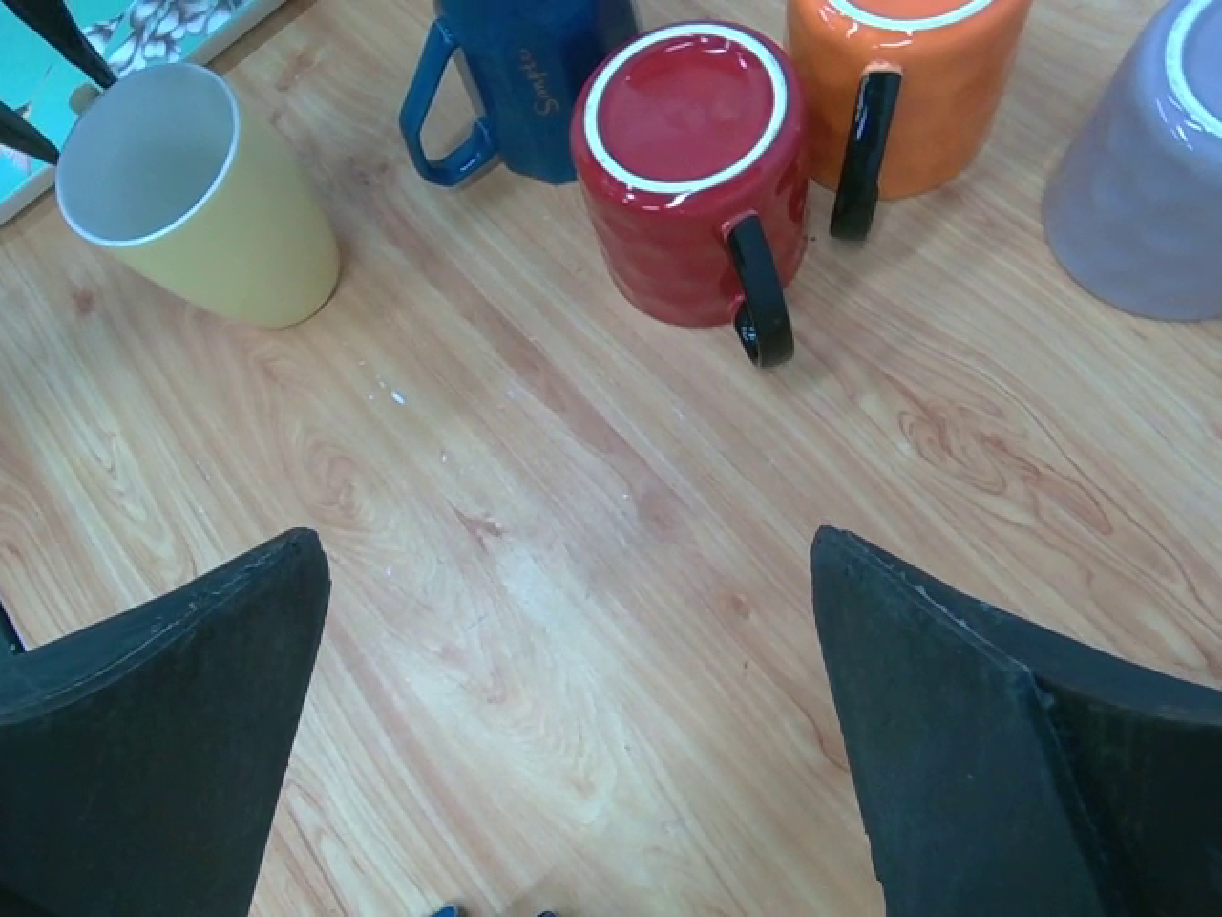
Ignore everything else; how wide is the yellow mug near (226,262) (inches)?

approximately 3.0 in

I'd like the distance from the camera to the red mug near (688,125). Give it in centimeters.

approximately 27.9 cm

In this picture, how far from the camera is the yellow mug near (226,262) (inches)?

approximately 12.8 in

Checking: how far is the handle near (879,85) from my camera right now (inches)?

approximately 10.9 in

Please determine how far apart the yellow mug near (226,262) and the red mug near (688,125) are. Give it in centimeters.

approximately 18.7 cm

